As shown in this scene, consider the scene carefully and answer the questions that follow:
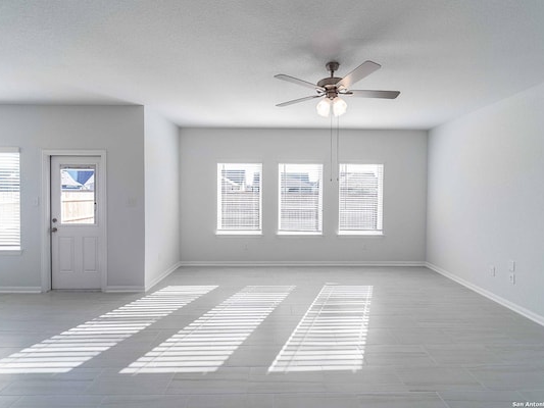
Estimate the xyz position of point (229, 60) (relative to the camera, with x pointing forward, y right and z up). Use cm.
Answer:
(304, -38, 127)

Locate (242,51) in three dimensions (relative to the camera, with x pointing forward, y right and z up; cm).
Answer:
(284, -24, 127)

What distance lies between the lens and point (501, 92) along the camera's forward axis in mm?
3882

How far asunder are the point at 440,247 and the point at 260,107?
3896 millimetres

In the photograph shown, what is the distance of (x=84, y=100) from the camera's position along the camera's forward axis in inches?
176

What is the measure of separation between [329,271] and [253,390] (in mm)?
3726

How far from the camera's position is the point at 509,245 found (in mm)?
4097

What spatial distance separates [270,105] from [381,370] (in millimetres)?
3383

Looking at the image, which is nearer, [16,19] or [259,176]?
[16,19]

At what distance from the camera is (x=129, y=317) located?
12.4ft

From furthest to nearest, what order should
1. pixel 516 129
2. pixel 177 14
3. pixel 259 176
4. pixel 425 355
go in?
pixel 259 176, pixel 516 129, pixel 425 355, pixel 177 14

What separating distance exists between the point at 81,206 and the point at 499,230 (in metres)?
5.60

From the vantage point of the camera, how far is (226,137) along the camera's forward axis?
6.33 m

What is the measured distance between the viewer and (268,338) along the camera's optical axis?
3.24 m

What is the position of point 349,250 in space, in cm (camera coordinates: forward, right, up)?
(639, 147, -87)

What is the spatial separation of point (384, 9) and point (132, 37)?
1832mm

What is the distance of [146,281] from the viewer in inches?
191

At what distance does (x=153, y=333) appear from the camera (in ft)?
11.1

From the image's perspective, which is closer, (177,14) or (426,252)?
(177,14)

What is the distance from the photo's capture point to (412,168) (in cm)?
635

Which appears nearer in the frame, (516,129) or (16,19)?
(16,19)

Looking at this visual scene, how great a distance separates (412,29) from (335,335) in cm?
270

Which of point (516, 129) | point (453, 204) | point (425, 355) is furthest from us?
point (453, 204)
